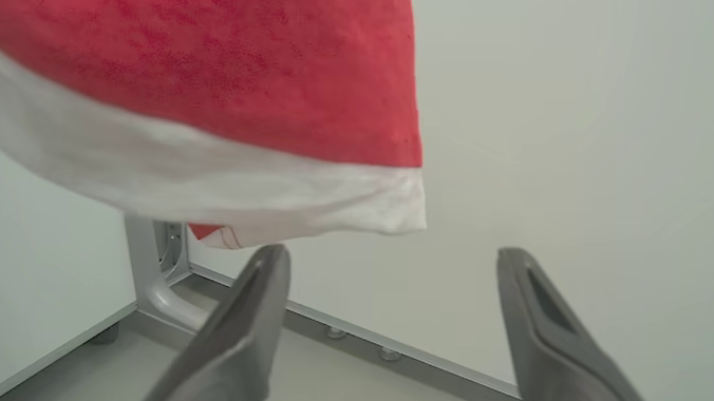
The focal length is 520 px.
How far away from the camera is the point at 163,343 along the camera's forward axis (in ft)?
2.57

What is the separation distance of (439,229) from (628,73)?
0.892 feet

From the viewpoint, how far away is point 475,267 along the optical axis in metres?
0.64

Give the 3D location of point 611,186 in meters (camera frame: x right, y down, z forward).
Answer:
(0.273, -0.015, 0.543)

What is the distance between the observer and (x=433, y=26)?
56.5 centimetres

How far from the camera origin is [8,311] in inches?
22.73

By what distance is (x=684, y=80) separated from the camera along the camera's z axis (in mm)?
483

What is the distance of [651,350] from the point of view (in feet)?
1.90

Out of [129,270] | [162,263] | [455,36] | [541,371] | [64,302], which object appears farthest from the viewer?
[162,263]

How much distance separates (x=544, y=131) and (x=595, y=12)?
0.13 meters

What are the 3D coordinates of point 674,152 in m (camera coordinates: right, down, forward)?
(0.320, -0.048, 0.506)

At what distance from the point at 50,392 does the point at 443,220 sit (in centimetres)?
56.9

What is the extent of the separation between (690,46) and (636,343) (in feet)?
1.09

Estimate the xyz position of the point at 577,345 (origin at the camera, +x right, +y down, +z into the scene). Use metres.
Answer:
(0.035, 0.023, 0.080)

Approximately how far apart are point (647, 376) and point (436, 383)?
0.29m

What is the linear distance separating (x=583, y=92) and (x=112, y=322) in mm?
665

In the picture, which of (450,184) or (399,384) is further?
(399,384)

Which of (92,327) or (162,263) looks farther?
(162,263)

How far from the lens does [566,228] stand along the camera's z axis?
1.894ft

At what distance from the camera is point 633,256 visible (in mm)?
556

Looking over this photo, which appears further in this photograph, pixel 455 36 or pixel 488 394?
pixel 488 394

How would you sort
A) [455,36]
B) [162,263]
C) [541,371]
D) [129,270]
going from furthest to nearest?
[162,263] → [129,270] → [455,36] → [541,371]

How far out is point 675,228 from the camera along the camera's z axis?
528mm
